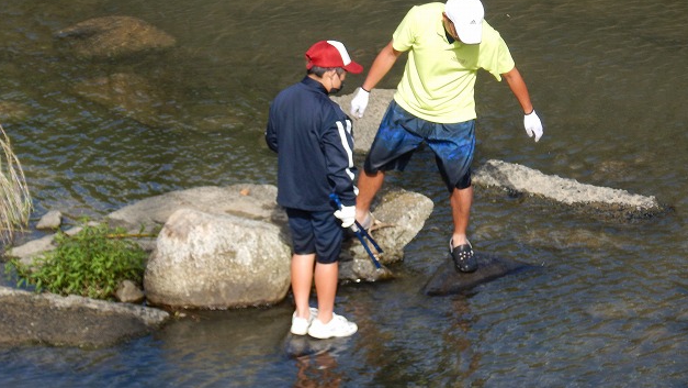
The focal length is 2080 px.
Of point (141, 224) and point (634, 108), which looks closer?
point (141, 224)

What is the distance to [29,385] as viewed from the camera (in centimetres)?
1222

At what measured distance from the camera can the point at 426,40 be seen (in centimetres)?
1435

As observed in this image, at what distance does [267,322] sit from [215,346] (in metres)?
0.76

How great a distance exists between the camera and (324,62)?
12663 millimetres

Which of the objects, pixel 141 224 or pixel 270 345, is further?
pixel 141 224

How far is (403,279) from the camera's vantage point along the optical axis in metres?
15.2

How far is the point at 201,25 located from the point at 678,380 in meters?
15.1

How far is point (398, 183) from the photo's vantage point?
18532mm

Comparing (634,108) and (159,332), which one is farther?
(634,108)

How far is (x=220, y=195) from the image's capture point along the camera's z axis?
55.2 feet

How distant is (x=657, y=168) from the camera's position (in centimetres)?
1844

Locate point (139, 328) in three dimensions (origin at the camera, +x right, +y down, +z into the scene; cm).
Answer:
(-132, 87, 1349)

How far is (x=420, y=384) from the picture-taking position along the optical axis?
40.8 feet

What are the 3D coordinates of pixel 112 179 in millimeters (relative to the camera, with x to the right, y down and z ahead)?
(-2055, -127, 18466)

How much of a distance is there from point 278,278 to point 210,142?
601 centimetres

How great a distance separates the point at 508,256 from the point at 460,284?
93 cm

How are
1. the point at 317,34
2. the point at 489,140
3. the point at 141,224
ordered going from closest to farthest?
the point at 141,224 → the point at 489,140 → the point at 317,34

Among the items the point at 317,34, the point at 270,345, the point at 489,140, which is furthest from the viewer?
the point at 317,34

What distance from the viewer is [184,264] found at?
14.0 meters

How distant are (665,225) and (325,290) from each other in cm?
392

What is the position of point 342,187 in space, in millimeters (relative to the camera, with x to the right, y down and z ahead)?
(-7, -40, 12672)

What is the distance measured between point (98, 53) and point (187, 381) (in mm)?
12814
